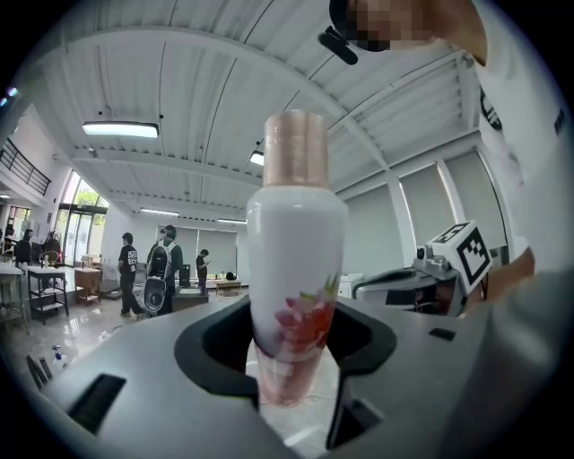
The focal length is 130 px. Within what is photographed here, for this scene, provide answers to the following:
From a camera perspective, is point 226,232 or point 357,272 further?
point 226,232

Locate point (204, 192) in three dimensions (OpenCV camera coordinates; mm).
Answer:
(-2087, -993, 3140)

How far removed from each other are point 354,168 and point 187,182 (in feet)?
12.11

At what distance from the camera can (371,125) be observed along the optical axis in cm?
146.9

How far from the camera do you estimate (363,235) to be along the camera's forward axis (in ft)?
9.40

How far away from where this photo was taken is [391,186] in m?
2.25

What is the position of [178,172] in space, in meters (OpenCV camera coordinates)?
(-2.188, -1.193, 2.235)

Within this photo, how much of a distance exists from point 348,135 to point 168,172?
341.4 centimetres

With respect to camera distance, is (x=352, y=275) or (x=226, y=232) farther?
(x=226, y=232)

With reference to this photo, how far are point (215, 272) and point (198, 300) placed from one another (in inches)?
169.56

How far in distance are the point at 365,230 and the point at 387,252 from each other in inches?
26.91

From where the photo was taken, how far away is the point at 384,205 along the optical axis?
8.174ft

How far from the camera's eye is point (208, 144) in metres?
1.74

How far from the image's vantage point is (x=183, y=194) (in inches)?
122.88

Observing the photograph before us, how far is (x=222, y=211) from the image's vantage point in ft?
13.47

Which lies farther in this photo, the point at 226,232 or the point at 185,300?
the point at 226,232

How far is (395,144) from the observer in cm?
172.4
